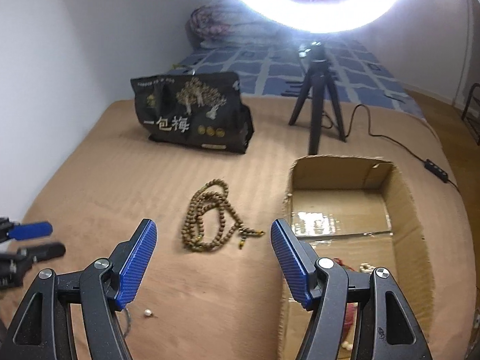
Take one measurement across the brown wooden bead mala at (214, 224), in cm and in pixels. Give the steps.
Real size ≈ 8.5 cm
Endpoints: (186, 246), (234, 209)
Size in the image = √((234 − 186)² + (246 − 209)²) = 61 px
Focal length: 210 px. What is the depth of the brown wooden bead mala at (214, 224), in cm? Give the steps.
Depth = focal length × real size ÷ size in the image = 210 × 8.5 ÷ 61 = 29.3 cm
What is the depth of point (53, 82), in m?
0.405
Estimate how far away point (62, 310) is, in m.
0.052
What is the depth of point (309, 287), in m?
0.063
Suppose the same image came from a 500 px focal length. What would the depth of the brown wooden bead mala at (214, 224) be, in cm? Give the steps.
Depth = focal length × real size ÷ size in the image = 500 × 8.5 ÷ 61 = 69.7 cm
